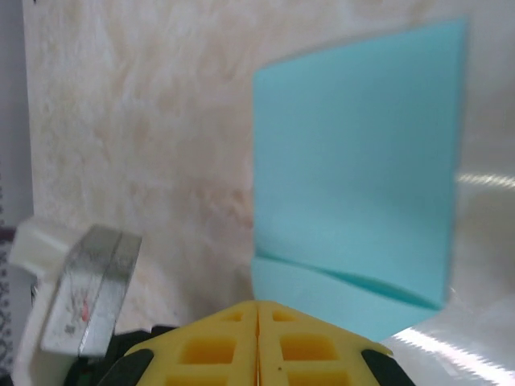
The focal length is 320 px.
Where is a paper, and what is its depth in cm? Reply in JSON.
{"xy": [356, 121], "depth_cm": 13.1}
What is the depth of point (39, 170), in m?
0.458
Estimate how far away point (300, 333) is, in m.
0.070
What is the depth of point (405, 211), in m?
0.121
